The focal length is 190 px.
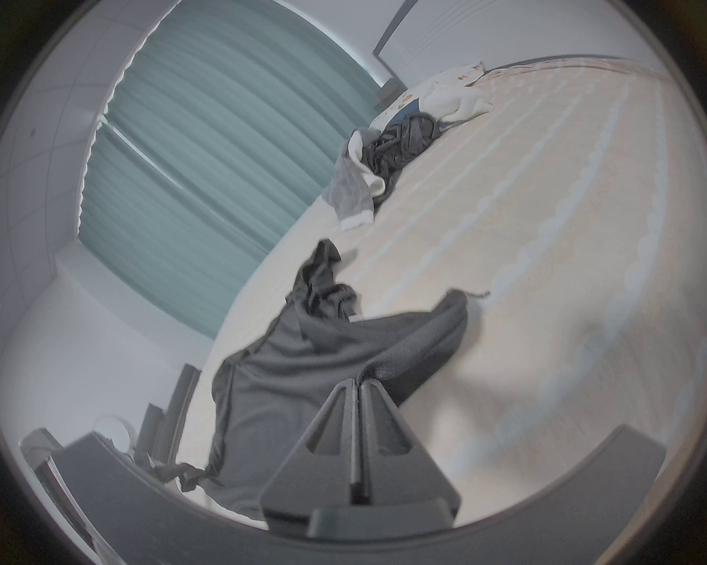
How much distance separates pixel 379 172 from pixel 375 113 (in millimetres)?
1379

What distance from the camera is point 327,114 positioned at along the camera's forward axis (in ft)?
3.806

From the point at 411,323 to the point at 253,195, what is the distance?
1.721 meters

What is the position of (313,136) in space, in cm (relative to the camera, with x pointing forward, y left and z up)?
(124.3, 30.5, 113.2)

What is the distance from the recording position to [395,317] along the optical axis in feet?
0.520

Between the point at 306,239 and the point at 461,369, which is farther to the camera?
the point at 306,239

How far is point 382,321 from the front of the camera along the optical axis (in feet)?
0.542

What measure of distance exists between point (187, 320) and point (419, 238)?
9.571 ft

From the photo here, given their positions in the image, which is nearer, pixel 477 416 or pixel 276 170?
pixel 477 416

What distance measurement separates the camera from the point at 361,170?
340mm

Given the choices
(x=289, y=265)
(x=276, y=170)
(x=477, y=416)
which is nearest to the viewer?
(x=477, y=416)

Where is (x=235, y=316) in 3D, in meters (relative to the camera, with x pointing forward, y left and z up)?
(0.940, 0.641, -0.185)

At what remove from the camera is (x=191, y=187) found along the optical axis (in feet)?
4.060

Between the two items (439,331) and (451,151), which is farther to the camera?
(451,151)

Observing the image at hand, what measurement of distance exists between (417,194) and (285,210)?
1510mm

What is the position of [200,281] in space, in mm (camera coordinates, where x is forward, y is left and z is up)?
(1754, 1659, 9)

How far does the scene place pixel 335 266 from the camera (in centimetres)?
34.3

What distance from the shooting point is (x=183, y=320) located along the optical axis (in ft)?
6.531

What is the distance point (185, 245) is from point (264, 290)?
1.584m

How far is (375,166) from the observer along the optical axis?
0.375 metres

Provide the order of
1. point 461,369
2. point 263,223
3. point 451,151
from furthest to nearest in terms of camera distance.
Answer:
point 263,223
point 451,151
point 461,369

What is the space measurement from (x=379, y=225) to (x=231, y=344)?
712 mm

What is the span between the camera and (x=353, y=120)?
3.989 ft
